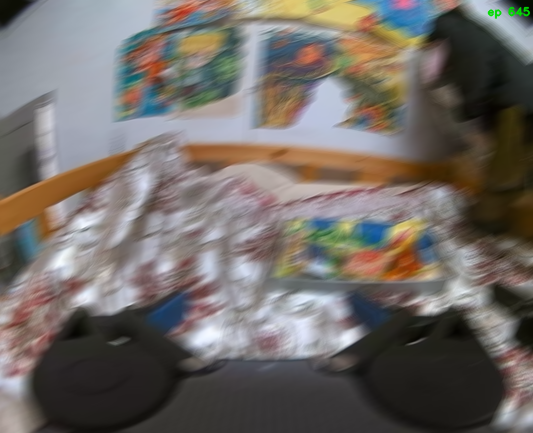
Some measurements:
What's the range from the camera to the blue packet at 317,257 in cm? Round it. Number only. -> 47
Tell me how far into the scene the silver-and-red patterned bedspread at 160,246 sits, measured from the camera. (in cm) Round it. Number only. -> 46
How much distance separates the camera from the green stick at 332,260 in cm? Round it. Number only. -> 46
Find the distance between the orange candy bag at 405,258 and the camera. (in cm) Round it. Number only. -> 43
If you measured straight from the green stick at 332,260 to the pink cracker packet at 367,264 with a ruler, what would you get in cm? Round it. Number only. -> 7
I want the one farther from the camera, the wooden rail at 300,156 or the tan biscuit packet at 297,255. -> wooden rail
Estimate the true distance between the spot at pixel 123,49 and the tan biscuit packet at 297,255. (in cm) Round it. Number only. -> 102
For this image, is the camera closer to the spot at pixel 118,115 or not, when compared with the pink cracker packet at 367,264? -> no
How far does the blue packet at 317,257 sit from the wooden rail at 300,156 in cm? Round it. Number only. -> 42
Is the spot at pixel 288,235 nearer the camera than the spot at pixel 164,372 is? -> no
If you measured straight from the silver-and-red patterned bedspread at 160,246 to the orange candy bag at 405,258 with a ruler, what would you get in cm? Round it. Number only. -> 49
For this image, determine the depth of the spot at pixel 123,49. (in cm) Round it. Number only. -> 66
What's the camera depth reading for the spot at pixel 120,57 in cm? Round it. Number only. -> 67
